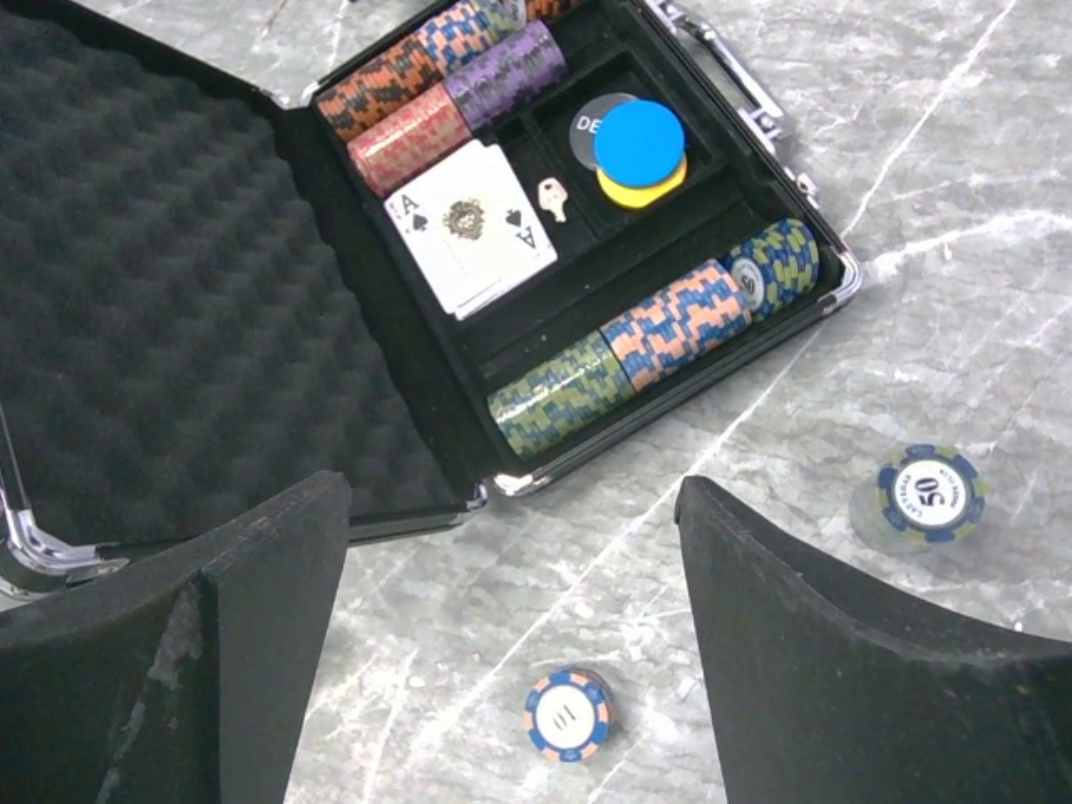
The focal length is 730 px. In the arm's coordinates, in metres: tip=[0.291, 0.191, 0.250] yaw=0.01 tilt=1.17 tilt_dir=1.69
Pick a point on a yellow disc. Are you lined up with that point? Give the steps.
Yellow disc: pixel (625, 196)
Where the gripper would land if lowered vertically: (653, 562)
Gap right in the image ≈ -0.004 m
Gap up in the image ≈ 0.200 m
Image right, in the arm's axes = (cos(yaw), sin(yaw)) = (cos(0.01), sin(0.01)) = (1.000, 0.010)
Image up, in the arm's axes = (-sin(yaw), cos(yaw)) = (-0.010, 1.000)
Move = gap right × image right + gap up × image up = -0.004 × (1.000, 0.010) + 0.200 × (-0.010, 1.000) = (-0.006, 0.200) m
Goal = tip + move = (0.291, 0.191) + (-0.006, 0.200) = (0.285, 0.391) m
Length of the move = √((-0.006)² + 0.200²) = 0.200 m
Lined up (within 0.02 m)? 0.200 ≥ 0.02, so no
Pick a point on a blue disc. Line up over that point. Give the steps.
Blue disc: pixel (640, 146)
Where the gripper would land if lowered vertically: (653, 562)
Gap right in the image ≈ 0.007 m
Gap up in the image ≈ 0.225 m
Image right, in the arm's axes = (cos(yaw), sin(yaw)) = (cos(0.01), sin(0.01)) = (1.000, 0.010)
Image up, in the arm's axes = (-sin(yaw), cos(yaw)) = (-0.010, 1.000)
Move = gap right × image right + gap up × image up = 0.007 × (1.000, 0.010) + 0.225 × (-0.010, 1.000) = (0.005, 0.225) m
Goal = tip + move = (0.291, 0.191) + (0.005, 0.225) = (0.296, 0.416) m
Length of the move = √(0.005² + 0.225²) = 0.225 m
Lined up to begin with (within 0.02 m)? 0.225 ≥ 0.02, so no
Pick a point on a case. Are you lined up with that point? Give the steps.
Case: pixel (201, 344)
Where the gripper would land if lowered vertically: (653, 562)
Gap right in the image ≈ -0.164 m
Gap up in the image ≈ 0.082 m
Image right, in the arm's axes = (cos(yaw), sin(yaw)) = (cos(0.01), sin(0.01)) = (1.000, 0.010)
Image up, in the arm's axes = (-sin(yaw), cos(yaw)) = (-0.010, 1.000)
Move = gap right × image right + gap up × image up = -0.164 × (1.000, 0.010) + 0.082 × (-0.010, 1.000) = (-0.165, 0.080) m
Goal = tip + move = (0.291, 0.191) + (-0.165, 0.080) = (0.126, 0.271) m
Length of the move = √((-0.165)² + 0.080²) = 0.183 m
Lined up (within 0.02 m)? 0.183 ≥ 0.02, so no
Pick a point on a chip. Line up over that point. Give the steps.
Chip: pixel (570, 702)
Where the gripper would land if lowered vertically: (653, 562)
Gap right in the image ≈ -0.039 m
Gap up in the image ≈ -0.066 m
Image right, in the arm's axes = (cos(yaw), sin(yaw)) = (cos(0.01), sin(0.01)) = (1.000, 0.010)
Image up, in the arm's axes = (-sin(yaw), cos(yaw)) = (-0.010, 1.000)
Move = gap right × image right + gap up × image up = -0.039 × (1.000, 0.010) + (-0.066) × (-0.010, 1.000) = (-0.038, -0.066) m
Goal = tip + move = (0.291, 0.191) + (-0.038, -0.066) = (0.253, 0.125) m
Length of the move = √((-0.038)² + (-0.066)²) = 0.076 m
Lined up to begin with (within 0.02 m)? 0.076 ≥ 0.02, so no
